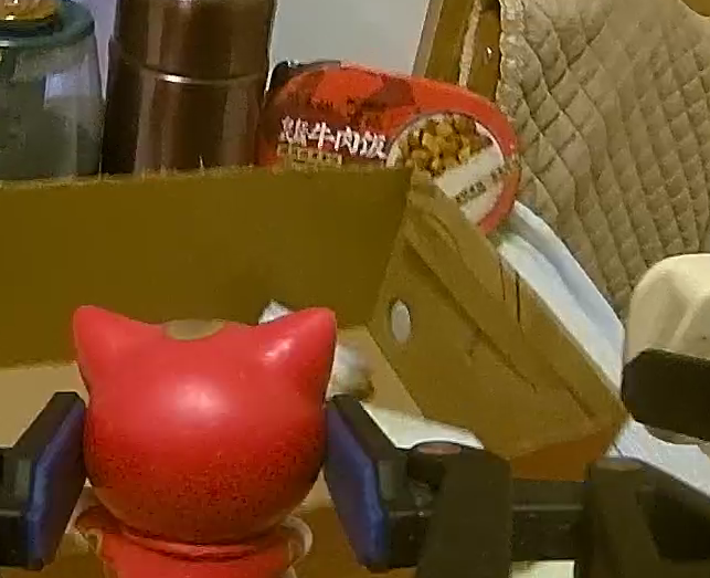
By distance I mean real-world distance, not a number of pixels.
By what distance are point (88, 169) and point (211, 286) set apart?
0.144 metres

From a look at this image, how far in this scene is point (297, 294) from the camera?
507 millimetres

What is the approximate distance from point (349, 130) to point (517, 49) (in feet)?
0.604

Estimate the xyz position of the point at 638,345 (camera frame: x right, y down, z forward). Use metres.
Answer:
(0.076, 0.016, 0.212)

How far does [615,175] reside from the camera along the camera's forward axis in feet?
2.746

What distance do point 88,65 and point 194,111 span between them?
0.249 ft

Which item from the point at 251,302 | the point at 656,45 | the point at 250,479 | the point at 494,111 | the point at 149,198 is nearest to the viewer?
the point at 250,479

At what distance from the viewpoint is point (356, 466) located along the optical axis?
0.120m

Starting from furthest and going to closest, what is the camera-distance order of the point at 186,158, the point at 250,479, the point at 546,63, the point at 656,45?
1. the point at 656,45
2. the point at 546,63
3. the point at 186,158
4. the point at 250,479

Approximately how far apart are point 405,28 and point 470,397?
1.342 ft

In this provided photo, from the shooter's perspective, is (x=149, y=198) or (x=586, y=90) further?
(x=586, y=90)

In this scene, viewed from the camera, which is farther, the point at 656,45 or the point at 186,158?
the point at 656,45

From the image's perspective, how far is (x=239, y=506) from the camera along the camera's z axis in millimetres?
130

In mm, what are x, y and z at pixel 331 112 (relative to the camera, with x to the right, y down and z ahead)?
(-16, -130, 600)

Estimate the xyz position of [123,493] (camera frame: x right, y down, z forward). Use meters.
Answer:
(-0.037, 0.034, 0.130)

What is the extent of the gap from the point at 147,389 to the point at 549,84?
66.1 centimetres

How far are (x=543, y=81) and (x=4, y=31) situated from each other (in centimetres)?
46.9

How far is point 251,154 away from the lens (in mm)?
584

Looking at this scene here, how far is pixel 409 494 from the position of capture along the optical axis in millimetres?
109

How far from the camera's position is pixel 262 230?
46.2cm

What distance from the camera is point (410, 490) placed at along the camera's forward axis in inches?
4.34

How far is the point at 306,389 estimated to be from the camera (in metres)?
0.143

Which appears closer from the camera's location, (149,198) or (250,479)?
(250,479)
